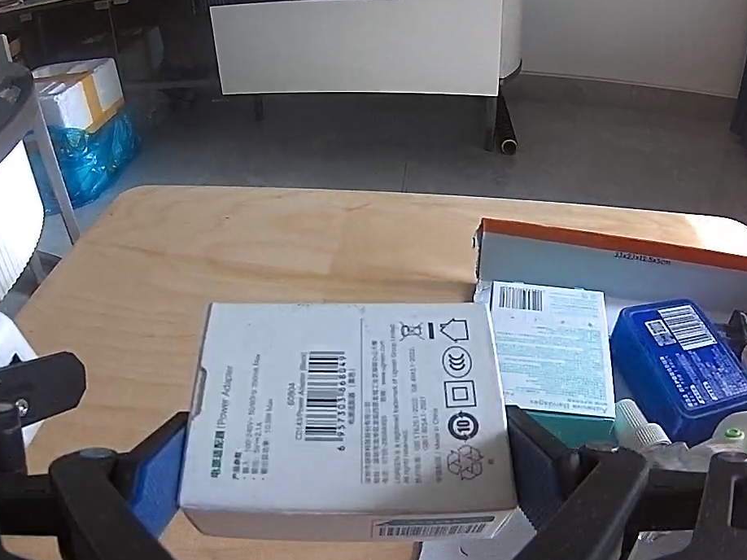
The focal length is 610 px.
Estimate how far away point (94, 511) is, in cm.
7.3
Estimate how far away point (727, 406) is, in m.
0.261
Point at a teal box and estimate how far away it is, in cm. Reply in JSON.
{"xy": [551, 356], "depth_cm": 30.4}
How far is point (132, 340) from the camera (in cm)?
38.4
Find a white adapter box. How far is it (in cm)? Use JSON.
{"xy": [351, 413], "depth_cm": 11.9}
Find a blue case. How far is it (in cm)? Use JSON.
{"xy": [686, 369], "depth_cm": 28.4}
